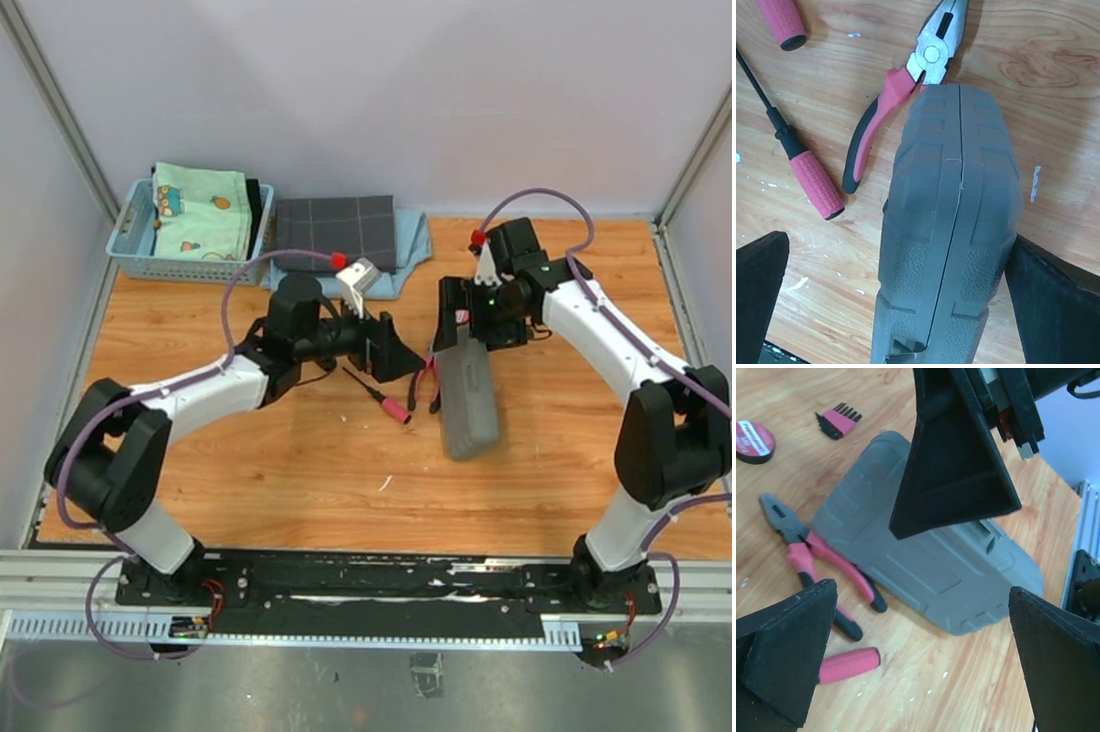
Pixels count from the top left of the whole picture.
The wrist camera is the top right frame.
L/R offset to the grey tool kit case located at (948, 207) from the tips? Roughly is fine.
2 cm to the right

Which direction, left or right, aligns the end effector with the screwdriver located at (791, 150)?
left

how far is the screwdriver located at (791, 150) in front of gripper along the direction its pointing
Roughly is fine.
12 cm

